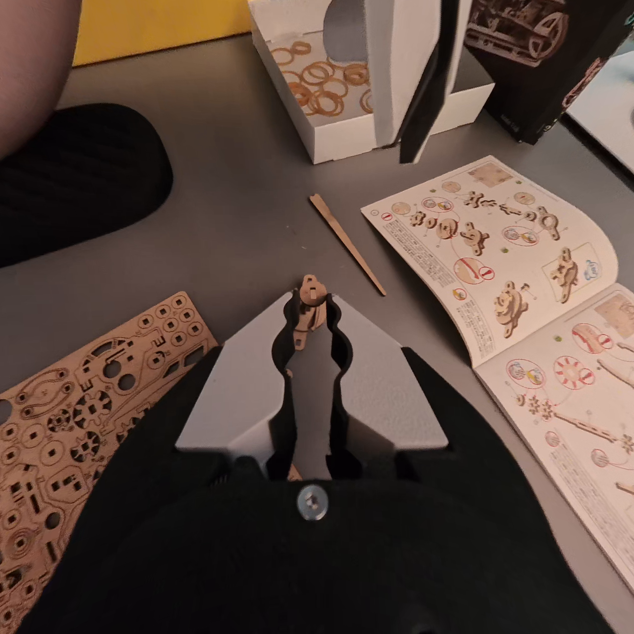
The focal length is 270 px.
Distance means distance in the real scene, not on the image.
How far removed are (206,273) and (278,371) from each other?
0.14 meters

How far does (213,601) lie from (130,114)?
0.32m

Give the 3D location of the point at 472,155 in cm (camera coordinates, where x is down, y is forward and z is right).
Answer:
(-14.9, 24.6, 14.4)

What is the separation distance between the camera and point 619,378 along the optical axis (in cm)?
17.9

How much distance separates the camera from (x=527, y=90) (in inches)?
8.99

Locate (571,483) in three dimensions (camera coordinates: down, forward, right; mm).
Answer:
(99, 158, 151)

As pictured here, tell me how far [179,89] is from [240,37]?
10.4cm

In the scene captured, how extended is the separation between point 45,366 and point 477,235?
313 mm

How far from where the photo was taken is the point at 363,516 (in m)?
0.05

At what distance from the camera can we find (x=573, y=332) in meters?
0.19

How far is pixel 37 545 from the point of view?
0.459 feet

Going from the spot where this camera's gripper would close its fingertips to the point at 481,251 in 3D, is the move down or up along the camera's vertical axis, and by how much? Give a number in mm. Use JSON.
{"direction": "up", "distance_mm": 34}

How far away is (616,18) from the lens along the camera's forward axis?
0.17 meters

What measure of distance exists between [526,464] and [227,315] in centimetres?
21.3

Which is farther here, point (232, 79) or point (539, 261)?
point (232, 79)

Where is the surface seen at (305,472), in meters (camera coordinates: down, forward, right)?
(0.092, 0.157, -0.007)

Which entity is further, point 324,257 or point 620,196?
point 620,196

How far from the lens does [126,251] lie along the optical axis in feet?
0.67

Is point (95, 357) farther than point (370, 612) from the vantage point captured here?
Yes

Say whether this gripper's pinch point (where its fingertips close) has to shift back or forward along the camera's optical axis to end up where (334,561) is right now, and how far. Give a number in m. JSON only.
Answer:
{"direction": "back", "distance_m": 0.110}

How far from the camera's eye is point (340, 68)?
279 mm

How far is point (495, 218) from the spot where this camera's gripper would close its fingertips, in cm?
16.4

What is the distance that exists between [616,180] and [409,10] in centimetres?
30.4

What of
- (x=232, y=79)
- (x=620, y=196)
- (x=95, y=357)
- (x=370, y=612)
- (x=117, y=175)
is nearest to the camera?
(x=370, y=612)

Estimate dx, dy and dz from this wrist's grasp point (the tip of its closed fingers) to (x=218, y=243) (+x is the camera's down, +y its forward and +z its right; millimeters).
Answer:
(-44, 54, -75)

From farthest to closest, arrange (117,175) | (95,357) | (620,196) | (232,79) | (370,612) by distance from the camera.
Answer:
(232,79)
(620,196)
(117,175)
(95,357)
(370,612)

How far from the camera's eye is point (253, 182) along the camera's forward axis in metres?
0.23
